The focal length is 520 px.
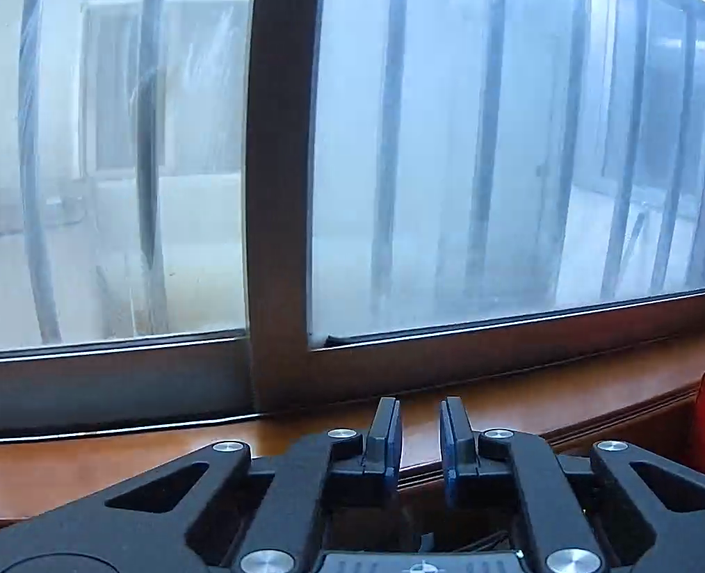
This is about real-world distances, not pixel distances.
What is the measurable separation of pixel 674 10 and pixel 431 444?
50.7cm

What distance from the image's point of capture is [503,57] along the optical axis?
0.393 m

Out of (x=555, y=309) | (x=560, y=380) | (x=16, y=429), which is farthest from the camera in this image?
(x=555, y=309)

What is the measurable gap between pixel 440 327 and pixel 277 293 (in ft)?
0.463

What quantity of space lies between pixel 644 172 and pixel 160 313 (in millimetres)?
481

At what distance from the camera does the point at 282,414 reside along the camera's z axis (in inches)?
15.01

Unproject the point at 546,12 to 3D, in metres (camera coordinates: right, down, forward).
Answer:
(0.162, -0.242, 0.390)

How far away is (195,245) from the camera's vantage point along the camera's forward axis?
39.0 cm

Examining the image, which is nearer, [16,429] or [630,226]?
[16,429]

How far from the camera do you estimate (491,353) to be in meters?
0.439

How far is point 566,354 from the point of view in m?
0.471

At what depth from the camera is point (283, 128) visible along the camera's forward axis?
0.326 m

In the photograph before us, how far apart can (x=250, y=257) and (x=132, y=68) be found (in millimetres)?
169

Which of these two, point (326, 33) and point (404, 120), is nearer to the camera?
point (326, 33)

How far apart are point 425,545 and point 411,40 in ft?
1.187

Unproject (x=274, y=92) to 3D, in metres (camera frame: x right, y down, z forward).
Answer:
(-0.052, -0.123, 0.316)

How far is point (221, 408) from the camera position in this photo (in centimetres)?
39.1

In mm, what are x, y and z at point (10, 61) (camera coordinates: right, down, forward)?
(-261, -163, 302)

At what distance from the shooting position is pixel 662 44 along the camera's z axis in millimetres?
436

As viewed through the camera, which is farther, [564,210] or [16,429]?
[564,210]

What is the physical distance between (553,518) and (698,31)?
61.1 cm

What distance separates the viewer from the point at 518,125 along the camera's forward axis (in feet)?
1.370

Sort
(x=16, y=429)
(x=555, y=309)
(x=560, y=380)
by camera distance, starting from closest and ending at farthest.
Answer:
1. (x=16, y=429)
2. (x=560, y=380)
3. (x=555, y=309)
